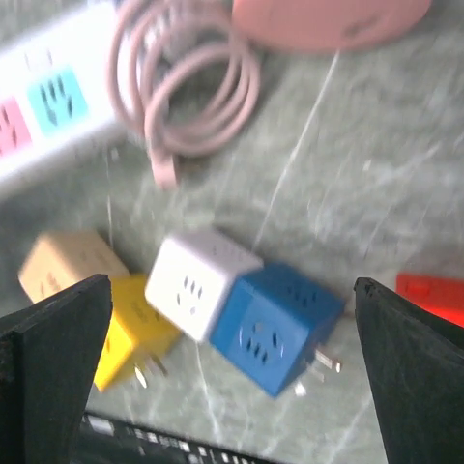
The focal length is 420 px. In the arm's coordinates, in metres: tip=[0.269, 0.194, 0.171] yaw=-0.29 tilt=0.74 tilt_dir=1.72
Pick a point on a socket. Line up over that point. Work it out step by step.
Socket: pixel (2, 130)
Going straight down, the gripper lands at: (324, 211)
Gap right in the picture ≈ -0.190 m
Gap up in the picture ≈ 0.055 m
Picture right, in the arm's axes = (cos(yaw), sin(yaw)) = (cos(-0.29), sin(-0.29)) = (0.958, -0.286)
Picture up, in the arm's axes = (-sin(yaw), cos(yaw)) = (0.286, 0.958)
Move = gap right × picture right + gap up × picture up = -0.190 × (0.958, -0.286) + 0.055 × (0.286, 0.958) = (-0.166, 0.107) m
Target = tip + move = (0.269, 0.194) + (-0.166, 0.107) = (0.103, 0.301) m
Length of the move = √((-0.166)² + 0.107²) = 0.197 m
Lined up to begin with (within 0.02 m)? 0.197 ≥ 0.02, so no
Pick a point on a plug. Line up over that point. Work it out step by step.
Plug: pixel (275, 324)
Going straight down, the gripper lands at: (324, 211)
Gap right in the picture ≈ -0.014 m
Gap up in the picture ≈ -0.061 m
Picture right, in the arm's axes = (cos(yaw), sin(yaw)) = (cos(-0.29), sin(-0.29)) = (0.958, -0.286)
Picture up, in the arm's axes = (-sin(yaw), cos(yaw)) = (0.286, 0.958)
Move = gap right × picture right + gap up × picture up = -0.014 × (0.958, -0.286) + (-0.061) × (0.286, 0.958) = (-0.031, -0.054) m
Target = tip + move = (0.269, 0.194) + (-0.031, -0.054) = (0.238, 0.140) m
Length of the move = √((-0.031)² + (-0.054)²) = 0.062 m
Lined up to begin with (within 0.02 m)? 0.062 ≥ 0.02, so no
